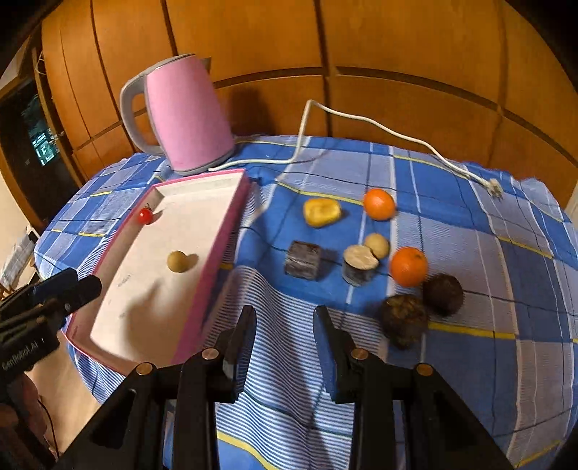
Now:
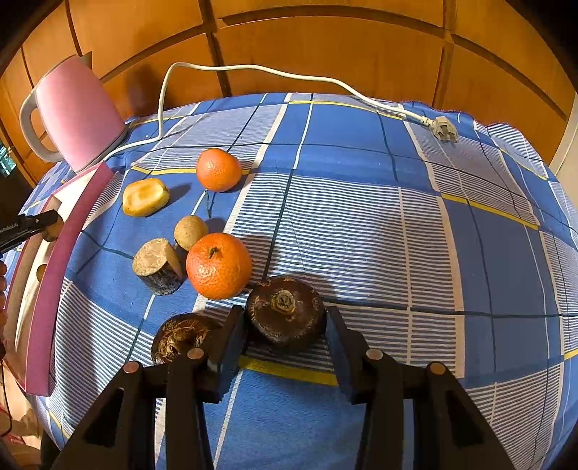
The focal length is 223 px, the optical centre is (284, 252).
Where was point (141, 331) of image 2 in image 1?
[346, 312]
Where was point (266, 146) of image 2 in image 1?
[394, 192]
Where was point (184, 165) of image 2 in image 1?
[332, 193]
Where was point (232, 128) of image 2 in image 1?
[358, 170]
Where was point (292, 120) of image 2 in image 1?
[401, 172]
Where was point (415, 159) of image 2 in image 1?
[480, 211]
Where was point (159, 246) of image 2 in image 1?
[364, 251]
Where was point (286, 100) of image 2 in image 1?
[391, 153]
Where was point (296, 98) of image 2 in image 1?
[397, 153]
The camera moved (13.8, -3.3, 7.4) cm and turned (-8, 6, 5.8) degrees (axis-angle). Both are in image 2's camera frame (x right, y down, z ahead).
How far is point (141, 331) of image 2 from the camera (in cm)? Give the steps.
Match in image 1: (346, 312)
Lens distortion: too large to triangulate
Estimated depth ~ 12.4 cm
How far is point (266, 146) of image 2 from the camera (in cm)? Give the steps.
Match in image 1: (394, 192)
Lens distortion: too large to triangulate
Estimated depth ~ 21.4 cm
